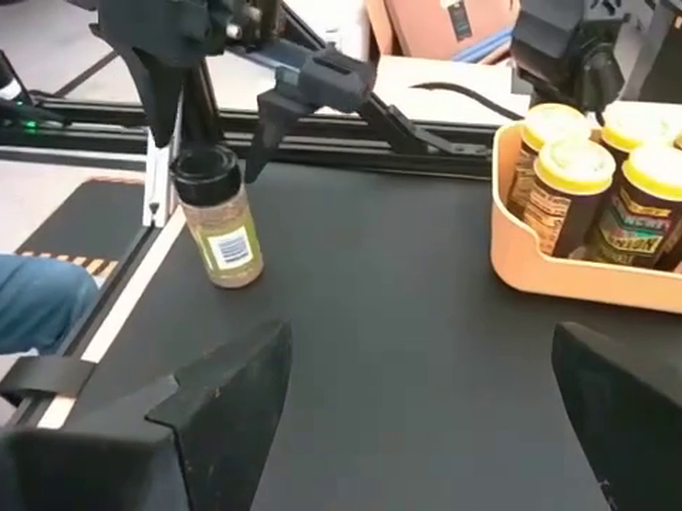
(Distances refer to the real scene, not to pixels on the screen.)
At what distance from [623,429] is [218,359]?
0.236 feet

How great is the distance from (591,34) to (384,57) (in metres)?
1.64

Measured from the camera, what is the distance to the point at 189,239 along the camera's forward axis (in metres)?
0.42

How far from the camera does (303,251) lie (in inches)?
15.54

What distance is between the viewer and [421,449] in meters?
0.27

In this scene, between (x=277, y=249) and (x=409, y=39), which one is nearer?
(x=277, y=249)

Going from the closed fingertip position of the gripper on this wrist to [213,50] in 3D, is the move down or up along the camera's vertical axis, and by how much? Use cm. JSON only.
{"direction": "up", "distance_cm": 11.6}

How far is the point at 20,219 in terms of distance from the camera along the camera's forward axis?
177.9cm

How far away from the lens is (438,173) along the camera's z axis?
454 mm

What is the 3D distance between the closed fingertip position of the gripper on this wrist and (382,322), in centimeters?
23.4

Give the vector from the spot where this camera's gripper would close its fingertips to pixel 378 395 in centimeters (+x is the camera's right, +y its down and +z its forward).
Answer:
(0.4, 7.3, 19.2)

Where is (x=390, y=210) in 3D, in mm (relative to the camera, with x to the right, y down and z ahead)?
(46, -41, 426)

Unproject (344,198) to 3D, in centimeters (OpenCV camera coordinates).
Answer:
(0.5, -5.5, 44.0)

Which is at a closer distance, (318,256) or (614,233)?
(614,233)

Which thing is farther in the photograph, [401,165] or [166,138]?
[401,165]

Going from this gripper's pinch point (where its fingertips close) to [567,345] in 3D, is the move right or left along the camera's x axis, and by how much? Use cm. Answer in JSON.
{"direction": "right", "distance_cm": 2.8}

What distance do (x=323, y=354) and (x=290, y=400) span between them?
0.04m

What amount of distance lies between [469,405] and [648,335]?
147mm

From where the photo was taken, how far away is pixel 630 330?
317 mm

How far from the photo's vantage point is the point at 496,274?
36.3 cm

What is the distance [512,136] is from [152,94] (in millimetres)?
261

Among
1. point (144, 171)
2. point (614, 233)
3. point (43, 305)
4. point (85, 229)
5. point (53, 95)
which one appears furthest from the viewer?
point (144, 171)

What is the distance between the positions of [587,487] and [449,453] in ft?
0.26

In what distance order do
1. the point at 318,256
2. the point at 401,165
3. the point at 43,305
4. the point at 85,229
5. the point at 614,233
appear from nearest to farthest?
the point at 614,233, the point at 318,256, the point at 401,165, the point at 43,305, the point at 85,229

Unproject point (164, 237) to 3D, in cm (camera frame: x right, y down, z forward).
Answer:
(-15.3, -1.6, 41.8)

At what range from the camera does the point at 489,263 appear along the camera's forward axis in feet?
1.22

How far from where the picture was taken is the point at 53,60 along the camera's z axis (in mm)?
2677
